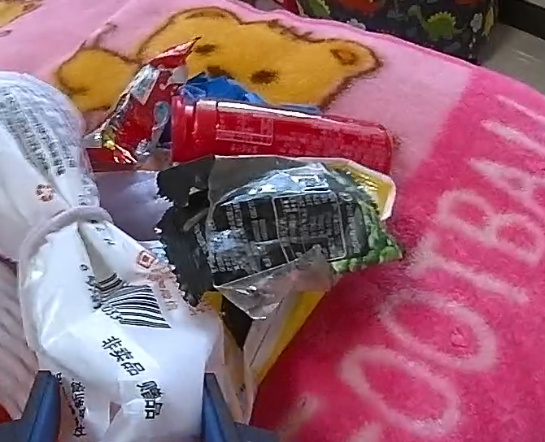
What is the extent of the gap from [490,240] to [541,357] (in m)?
0.054

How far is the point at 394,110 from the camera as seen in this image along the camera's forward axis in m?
0.251

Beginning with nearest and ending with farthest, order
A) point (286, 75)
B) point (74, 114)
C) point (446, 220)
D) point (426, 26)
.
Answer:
point (74, 114), point (446, 220), point (286, 75), point (426, 26)

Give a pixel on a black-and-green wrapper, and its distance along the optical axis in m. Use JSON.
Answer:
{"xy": [293, 220], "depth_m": 0.145}

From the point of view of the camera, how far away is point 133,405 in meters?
0.101

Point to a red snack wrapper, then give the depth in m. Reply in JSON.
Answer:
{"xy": [146, 98], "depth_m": 0.214}

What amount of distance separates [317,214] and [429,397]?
2.90 inches

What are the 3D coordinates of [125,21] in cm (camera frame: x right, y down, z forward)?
(-9.6, -14.4, 32.5)

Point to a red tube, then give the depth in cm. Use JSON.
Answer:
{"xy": [281, 135], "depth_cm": 19.5}

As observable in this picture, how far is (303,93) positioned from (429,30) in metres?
0.922

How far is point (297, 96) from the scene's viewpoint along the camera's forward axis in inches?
10.42

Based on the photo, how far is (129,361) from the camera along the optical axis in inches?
4.23

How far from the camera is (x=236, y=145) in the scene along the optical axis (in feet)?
0.629

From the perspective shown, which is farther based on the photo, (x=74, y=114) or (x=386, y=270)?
(x=386, y=270)

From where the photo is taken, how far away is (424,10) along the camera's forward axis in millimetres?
997

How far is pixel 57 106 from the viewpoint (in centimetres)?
15.7

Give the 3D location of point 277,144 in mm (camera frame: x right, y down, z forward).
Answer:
(3, -30, 195)

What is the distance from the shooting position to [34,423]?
85 mm

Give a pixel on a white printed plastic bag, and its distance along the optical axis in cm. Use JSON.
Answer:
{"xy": [0, 139], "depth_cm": 13.6}

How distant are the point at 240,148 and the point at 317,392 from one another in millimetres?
94

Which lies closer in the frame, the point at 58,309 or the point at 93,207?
the point at 58,309
